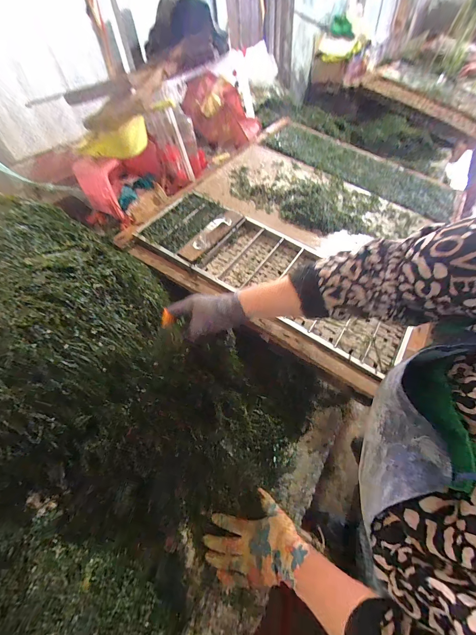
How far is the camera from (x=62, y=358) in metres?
0.47

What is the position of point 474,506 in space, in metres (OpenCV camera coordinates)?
(0.177, 0.141, 0.183)

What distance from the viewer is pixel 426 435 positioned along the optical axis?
221mm

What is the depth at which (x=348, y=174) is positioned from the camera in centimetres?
101.1

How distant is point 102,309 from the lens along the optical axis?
54.9 cm

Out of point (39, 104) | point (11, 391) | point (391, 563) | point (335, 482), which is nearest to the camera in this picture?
point (391, 563)

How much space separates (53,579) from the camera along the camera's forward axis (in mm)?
411

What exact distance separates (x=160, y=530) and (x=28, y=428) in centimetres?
29.0

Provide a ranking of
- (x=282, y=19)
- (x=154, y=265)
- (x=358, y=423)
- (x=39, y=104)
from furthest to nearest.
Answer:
1. (x=282, y=19)
2. (x=358, y=423)
3. (x=39, y=104)
4. (x=154, y=265)

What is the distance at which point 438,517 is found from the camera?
0.21 metres

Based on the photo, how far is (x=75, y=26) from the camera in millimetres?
892

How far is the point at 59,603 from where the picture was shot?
0.39m

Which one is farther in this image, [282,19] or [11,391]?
[282,19]

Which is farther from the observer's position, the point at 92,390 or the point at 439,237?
the point at 92,390

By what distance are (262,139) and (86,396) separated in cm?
110.1

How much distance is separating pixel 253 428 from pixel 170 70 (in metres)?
1.09

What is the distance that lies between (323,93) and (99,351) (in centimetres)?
275.2

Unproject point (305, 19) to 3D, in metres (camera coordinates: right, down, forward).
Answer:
(0.455, -1.967, 1.832)

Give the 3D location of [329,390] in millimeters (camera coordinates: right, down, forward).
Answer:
(224, 180, 625)

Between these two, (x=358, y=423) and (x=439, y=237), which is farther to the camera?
(x=358, y=423)

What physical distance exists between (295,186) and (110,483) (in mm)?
910

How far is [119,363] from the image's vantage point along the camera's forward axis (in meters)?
0.55

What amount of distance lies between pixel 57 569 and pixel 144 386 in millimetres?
314
